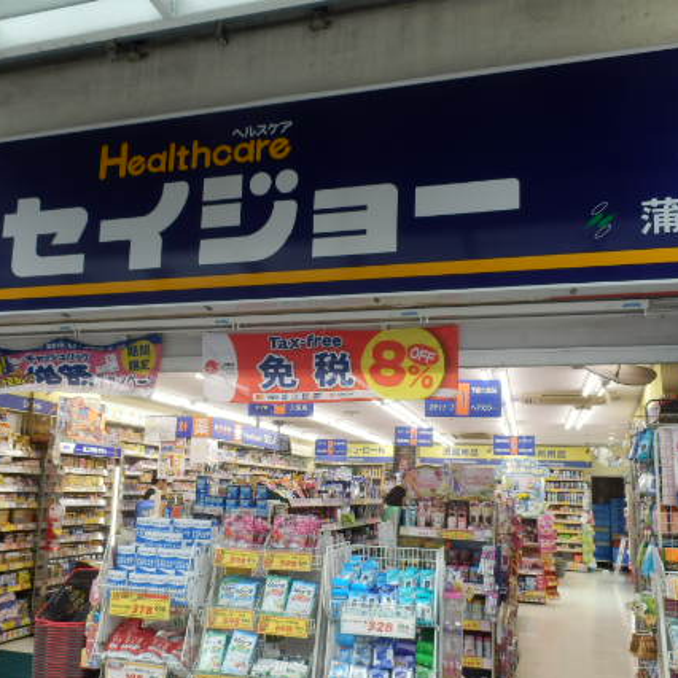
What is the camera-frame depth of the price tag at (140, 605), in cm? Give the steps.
Opposite edges: (109, 602), (171, 609)
True size parallel to the image plane ~ 29.7 cm
Size in pixels = sqrt((171 - 109)**2 + (609 - 602)**2) = 62 px
Focal length ~ 710 px
Depth = focal length * true size / size in pixels = 710 * 29.7 / 62 = 340.1 cm
